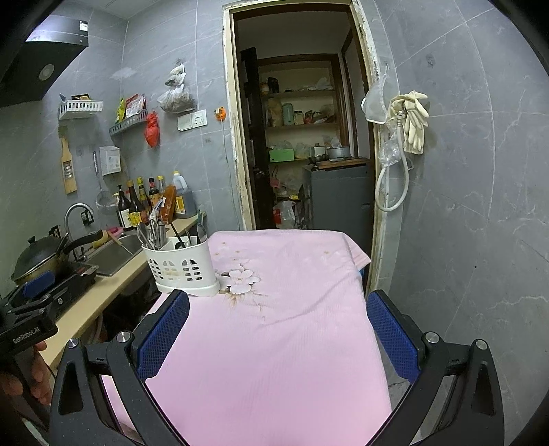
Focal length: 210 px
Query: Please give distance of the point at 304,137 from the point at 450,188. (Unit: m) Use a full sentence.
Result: The point at 304,137 and the point at 450,188 are 1.83 m apart.
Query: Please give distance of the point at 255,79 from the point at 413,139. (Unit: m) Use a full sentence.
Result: The point at 255,79 and the point at 413,139 are 1.49 m apart.
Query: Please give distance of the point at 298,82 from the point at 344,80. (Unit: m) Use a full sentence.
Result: The point at 298,82 and the point at 344,80 are 0.51 m apart.
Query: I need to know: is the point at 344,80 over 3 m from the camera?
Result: No
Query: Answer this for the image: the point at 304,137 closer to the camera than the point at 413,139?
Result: No
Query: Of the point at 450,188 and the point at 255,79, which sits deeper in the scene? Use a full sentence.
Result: Of the point at 450,188 and the point at 255,79, the more distant from the viewpoint is the point at 255,79.
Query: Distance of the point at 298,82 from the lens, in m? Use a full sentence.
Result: From the lens, the point at 298,82 is about 1.86 m away.
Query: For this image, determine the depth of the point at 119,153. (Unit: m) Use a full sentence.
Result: Relative to the camera, the point at 119,153 sits at a depth of 0.95 m.
